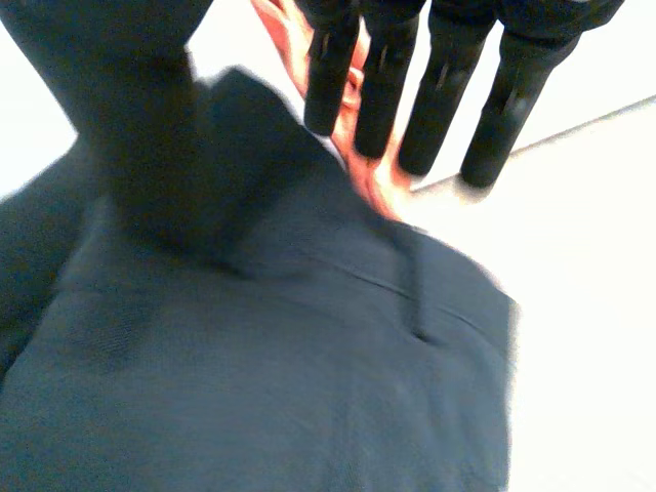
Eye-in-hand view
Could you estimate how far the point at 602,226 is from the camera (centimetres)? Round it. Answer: 66
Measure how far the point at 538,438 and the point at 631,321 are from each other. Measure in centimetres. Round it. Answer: 21
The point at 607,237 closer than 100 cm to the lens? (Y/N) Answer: Y
